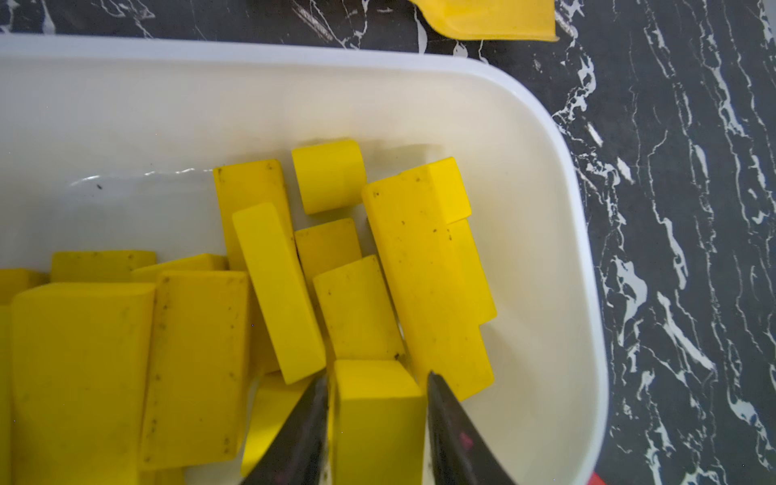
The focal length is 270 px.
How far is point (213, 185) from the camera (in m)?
0.133
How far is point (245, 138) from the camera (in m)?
0.114
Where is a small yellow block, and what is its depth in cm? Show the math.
Position in the image: (330, 164)
Edges: (298, 182), (364, 169)
Size in pixels = sqrt((364 - 298)^2 + (182 - 169)^2) = 67 px
Physical size ≈ 3.0 cm
Depth = focal length * physical size / size in pixels = 270 * 3.0 / 67 = 12.1 cm
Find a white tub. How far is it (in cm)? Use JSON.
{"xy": [114, 110], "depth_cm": 9.1}
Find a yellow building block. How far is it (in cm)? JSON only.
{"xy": [197, 357], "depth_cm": 9.1}
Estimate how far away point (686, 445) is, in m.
0.193
